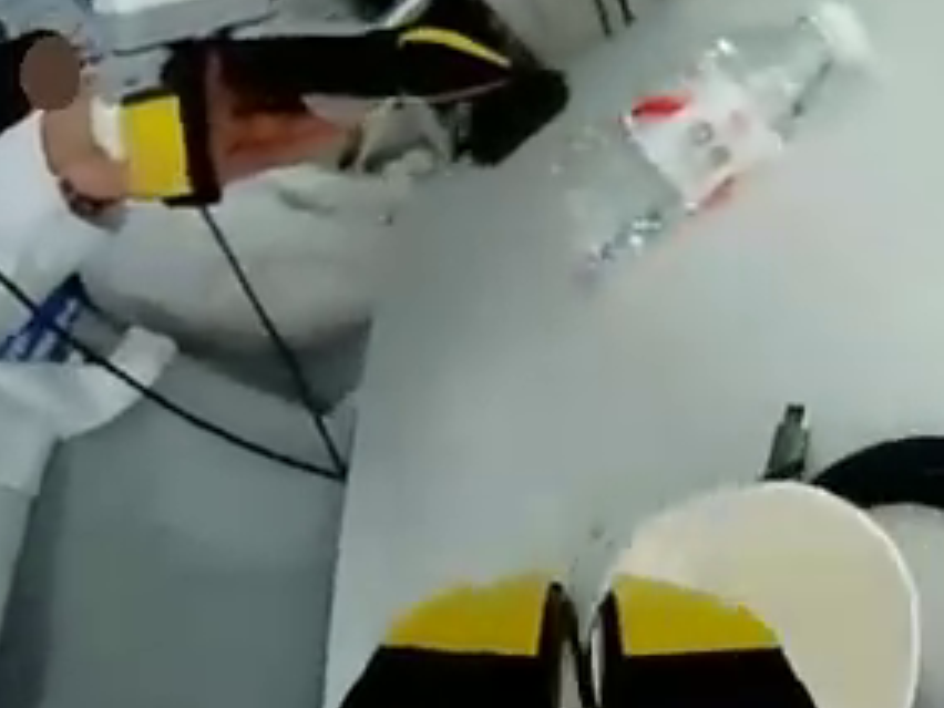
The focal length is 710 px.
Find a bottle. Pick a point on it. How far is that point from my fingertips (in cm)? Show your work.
Where the fingertips would meet: pixel (621, 546), depth: about 12.8 cm
Bottle: pixel (646, 167), depth: about 32.3 cm
Forward = object depth - fingertip depth = 32.3 - 12.8 = 19.5 cm
Right of the fingertips: about 2.7 cm
Down from the fingertips: about -9.8 cm
Total distance = sqrt(forward^2 + right^2 + down^2) = sqrt(19.5^2 + 2.7^2 + (-9.8)^2) = 22.0 cm
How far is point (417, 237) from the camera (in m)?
0.567
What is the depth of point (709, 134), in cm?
29.8
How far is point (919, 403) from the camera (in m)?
0.190
